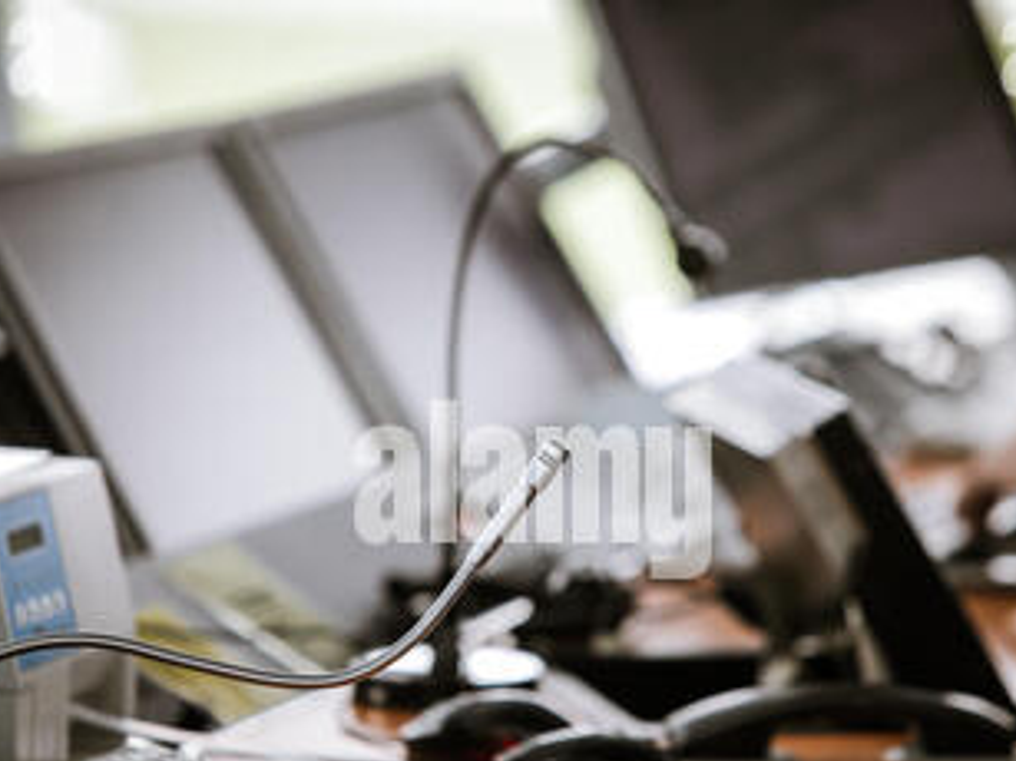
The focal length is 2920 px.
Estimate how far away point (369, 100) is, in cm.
209.5
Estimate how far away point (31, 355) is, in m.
1.712
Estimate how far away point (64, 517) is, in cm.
144.4
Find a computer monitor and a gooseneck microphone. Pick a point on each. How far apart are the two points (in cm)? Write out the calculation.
Computer monitor: pixel (163, 332), depth ~ 180.8 cm
Gooseneck microphone: pixel (213, 666), depth ~ 126.2 cm
Difference in the image plane ~ 20.3 cm
Depth difference = 180.8 - 126.2 = 54.6 cm
Total distance = sqrt(difference in the image plane**2 + depth difference**2) = sqrt(20.3**2 + 54.6**2) = 58.3 cm
